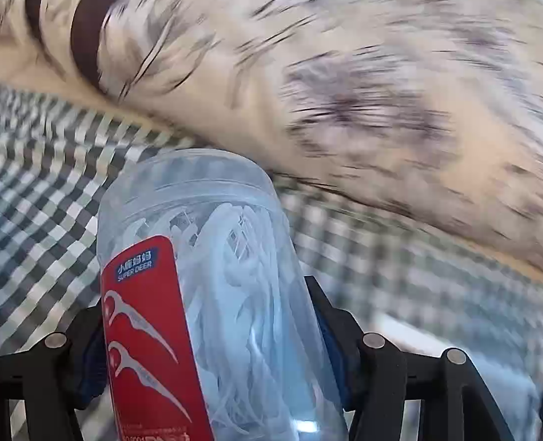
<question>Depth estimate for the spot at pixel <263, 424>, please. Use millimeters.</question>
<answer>64 millimeters, roughly.</answer>
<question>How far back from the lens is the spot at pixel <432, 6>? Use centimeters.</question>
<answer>24.9 centimeters.</answer>
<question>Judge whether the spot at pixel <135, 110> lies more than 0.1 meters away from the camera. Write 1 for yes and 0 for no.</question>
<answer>1</answer>
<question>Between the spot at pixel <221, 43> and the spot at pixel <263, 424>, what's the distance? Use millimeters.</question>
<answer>approx 203 millimeters</answer>
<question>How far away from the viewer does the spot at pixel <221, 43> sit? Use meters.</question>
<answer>Around 0.176 meters.</answer>
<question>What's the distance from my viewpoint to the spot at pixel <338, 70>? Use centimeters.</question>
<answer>The camera is 18.0 centimeters from the spot at pixel <338, 70>.</answer>
